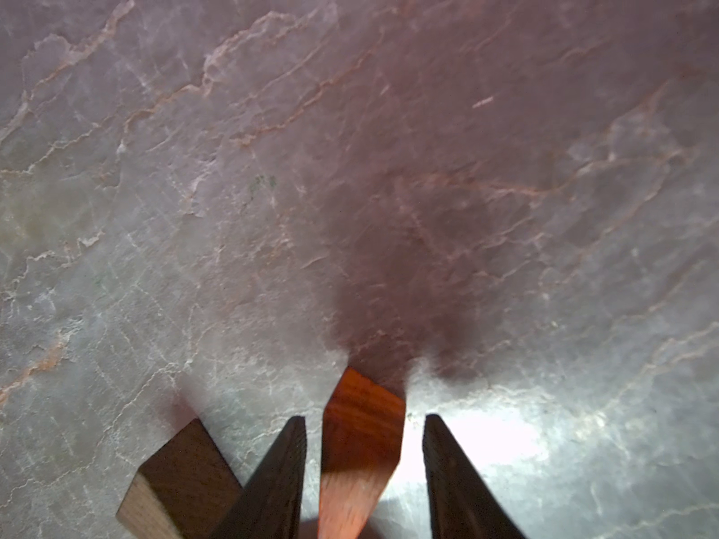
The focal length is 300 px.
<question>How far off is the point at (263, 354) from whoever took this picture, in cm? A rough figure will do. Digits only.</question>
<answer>13</answer>
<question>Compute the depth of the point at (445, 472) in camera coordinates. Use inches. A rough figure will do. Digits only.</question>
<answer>3</answer>
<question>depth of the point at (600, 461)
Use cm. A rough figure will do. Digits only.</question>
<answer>10</answer>
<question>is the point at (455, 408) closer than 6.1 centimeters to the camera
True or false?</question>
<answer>False</answer>
